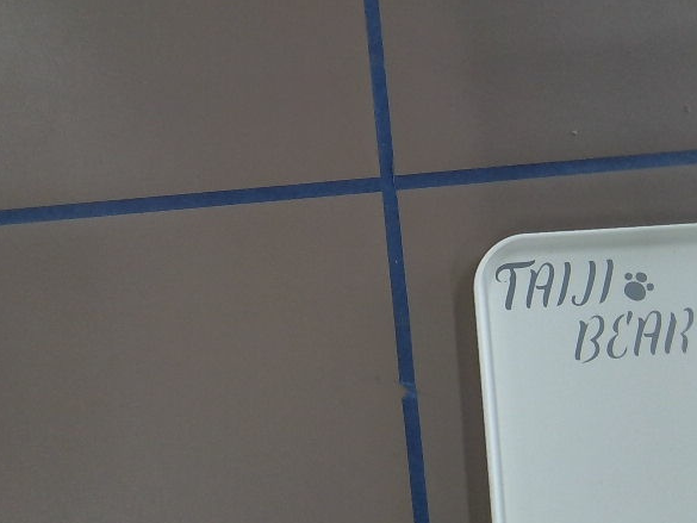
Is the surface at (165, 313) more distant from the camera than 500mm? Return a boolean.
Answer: false
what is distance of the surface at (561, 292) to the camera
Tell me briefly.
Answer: Close to 366mm.
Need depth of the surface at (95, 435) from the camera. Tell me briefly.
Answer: Estimated at 353mm.
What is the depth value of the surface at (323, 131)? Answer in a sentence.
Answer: The surface at (323, 131) sits about 370mm away.
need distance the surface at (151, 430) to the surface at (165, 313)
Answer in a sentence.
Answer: They're about 76mm apart.
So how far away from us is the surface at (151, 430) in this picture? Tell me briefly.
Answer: Close to 355mm.
